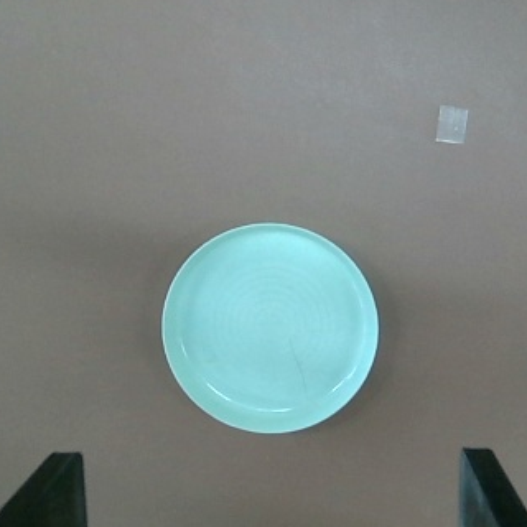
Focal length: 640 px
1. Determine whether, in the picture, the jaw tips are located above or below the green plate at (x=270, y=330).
below
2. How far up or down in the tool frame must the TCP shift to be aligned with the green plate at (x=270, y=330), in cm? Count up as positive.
-6.6
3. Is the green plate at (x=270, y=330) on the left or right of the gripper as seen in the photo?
left
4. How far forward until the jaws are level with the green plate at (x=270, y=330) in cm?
39.1
